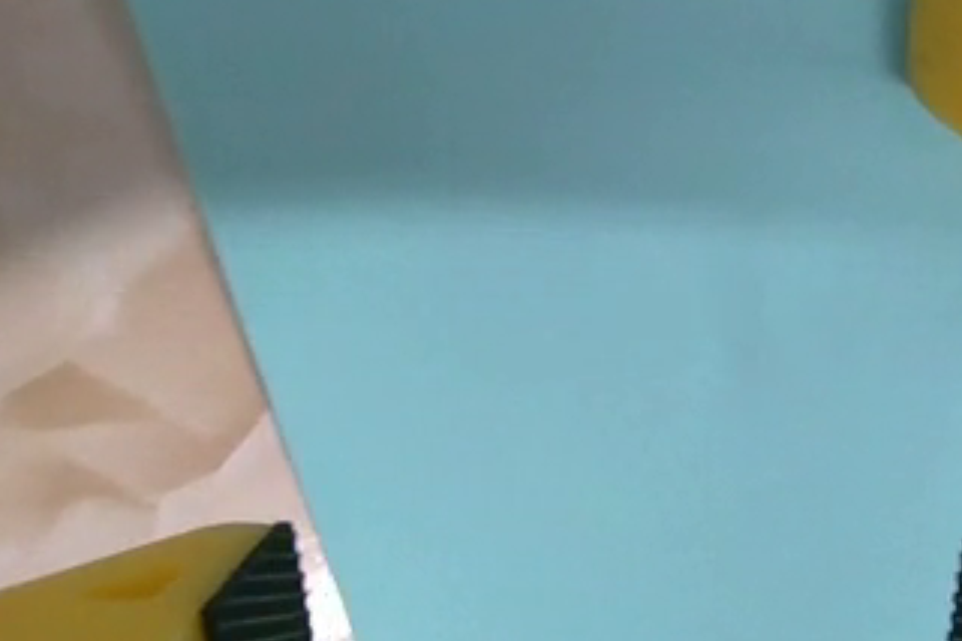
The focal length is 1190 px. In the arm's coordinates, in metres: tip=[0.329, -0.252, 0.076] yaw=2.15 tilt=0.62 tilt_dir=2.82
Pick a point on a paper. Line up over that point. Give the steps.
Paper: at (614, 148)
Spot straight below the gripper: (404, 407)
Error right in the image ≈ 0.019 m
Error up in the image ≈ 0.032 m
Image right, in the arm's axes = (cos(yaw), sin(yaw)) = (cos(2.15), sin(2.15)) = (-0.547, 0.837)
Image up, in the arm's axes = (-sin(yaw), cos(yaw)) = (-0.837, -0.547)
Move = error right * image right + error up * image up = 0.019 * (-0.547, 0.837) + 0.032 * (-0.837, -0.547) = (-0.037, -0.002) m
Goal = tip + move = (0.329, -0.252) + (-0.037, -0.002) = (0.292, -0.254) m
Length of the move = sqrt((-0.037)^2 + (-0.002)^2) = 0.037 m
Lined up to begin with (within 0.02 m)? 0.037 >= 0.02, so no
